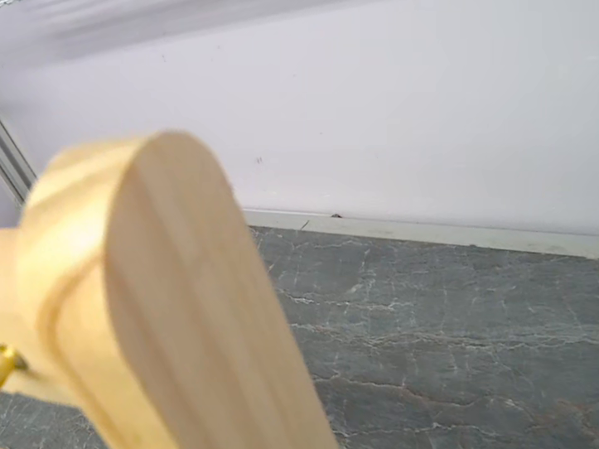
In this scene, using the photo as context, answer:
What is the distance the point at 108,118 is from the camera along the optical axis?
57.2 cm

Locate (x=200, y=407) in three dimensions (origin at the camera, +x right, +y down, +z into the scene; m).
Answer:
(-0.012, 0.021, 0.065)

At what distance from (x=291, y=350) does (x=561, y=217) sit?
38.3 centimetres

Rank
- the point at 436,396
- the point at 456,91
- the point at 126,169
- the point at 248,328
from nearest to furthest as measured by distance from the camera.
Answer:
the point at 126,169 → the point at 248,328 → the point at 436,396 → the point at 456,91

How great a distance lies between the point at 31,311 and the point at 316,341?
367 mm

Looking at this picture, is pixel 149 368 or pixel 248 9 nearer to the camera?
pixel 149 368

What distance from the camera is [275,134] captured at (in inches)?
19.23

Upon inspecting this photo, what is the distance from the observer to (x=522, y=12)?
362 millimetres

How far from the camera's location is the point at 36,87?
1.958ft

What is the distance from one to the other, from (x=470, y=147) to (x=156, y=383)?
391 mm

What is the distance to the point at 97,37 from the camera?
512mm

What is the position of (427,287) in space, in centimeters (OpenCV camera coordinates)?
(8.2, 4.2, 42.0)

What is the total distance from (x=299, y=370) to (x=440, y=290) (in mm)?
340

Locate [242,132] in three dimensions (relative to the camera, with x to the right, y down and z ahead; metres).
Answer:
(-0.054, -0.075, 0.502)

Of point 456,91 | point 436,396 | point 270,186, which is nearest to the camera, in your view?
point 436,396

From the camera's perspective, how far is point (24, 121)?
2.134 feet

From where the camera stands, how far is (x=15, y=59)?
58.5 cm

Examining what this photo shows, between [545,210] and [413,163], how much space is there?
0.288ft

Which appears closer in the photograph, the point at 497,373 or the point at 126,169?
the point at 126,169

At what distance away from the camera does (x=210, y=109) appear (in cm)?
50.2

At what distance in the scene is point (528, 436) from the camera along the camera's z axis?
32.6cm

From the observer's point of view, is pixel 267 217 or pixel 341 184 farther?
pixel 267 217
